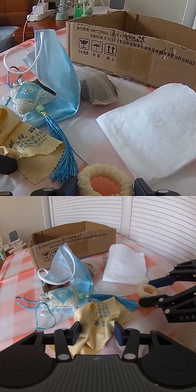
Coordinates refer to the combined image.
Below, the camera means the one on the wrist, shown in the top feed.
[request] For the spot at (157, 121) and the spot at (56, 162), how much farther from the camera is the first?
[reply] It's 1.1 inches farther away.
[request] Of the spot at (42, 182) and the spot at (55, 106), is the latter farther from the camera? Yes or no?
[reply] yes
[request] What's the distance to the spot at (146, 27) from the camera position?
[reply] About 19.8 inches.
